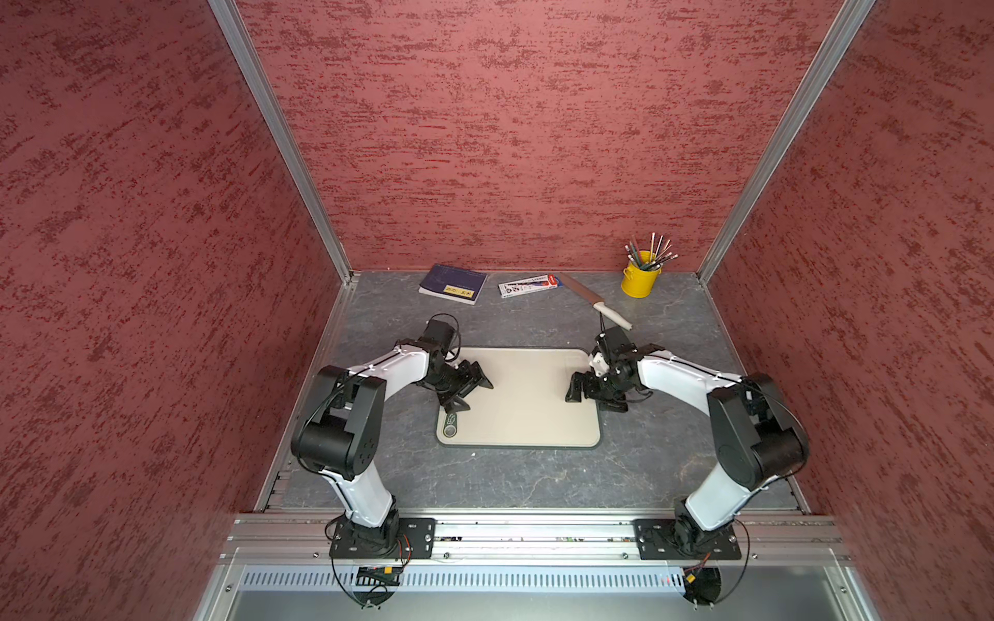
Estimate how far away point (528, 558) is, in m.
0.747
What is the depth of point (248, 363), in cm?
81.9
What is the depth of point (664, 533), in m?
0.757
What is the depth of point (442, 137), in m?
0.917
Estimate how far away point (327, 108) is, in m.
0.866
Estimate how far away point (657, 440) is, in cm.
89.2
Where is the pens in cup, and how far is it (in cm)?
(657, 257), 111.2 cm
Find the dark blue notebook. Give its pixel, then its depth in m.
(462, 286), 1.182 m
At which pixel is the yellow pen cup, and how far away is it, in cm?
(637, 281), 113.3 cm
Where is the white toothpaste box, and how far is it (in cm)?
(510, 289), 117.3 cm
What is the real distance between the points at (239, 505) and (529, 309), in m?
0.826
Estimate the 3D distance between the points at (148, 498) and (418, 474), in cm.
44.5
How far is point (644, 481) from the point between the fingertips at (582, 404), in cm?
20.9
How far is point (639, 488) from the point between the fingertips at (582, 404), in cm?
21.5
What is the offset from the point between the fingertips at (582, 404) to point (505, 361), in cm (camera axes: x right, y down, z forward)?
-19.1, -9.2, 10.6
